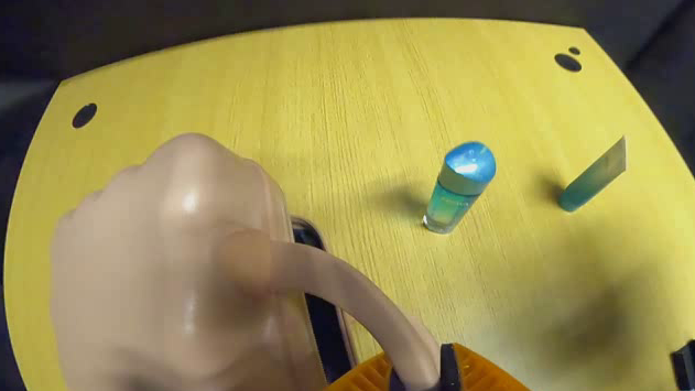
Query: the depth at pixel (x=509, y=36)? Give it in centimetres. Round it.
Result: 52 centimetres
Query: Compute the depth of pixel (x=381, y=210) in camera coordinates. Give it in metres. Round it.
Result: 0.38 metres
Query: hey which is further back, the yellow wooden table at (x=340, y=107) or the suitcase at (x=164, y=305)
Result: The yellow wooden table
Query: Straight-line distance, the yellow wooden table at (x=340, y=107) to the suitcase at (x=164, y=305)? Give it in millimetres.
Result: 390 millimetres
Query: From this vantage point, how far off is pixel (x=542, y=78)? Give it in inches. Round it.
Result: 19 inches
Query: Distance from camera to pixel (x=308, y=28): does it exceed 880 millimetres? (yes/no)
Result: No
